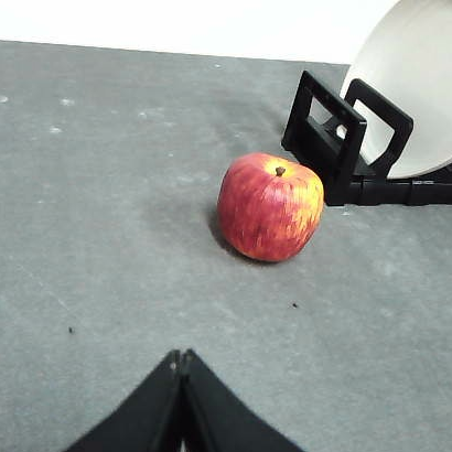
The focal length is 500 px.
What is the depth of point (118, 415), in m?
0.095
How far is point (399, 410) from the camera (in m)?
0.279
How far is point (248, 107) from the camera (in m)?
0.604
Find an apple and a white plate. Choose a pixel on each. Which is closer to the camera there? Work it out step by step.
Apple: pixel (269, 203), depth: about 33.1 cm
White plate: pixel (445, 60), depth: about 47.2 cm
Compare the depths: 33.1 < 47.2
Closer to the camera: apple
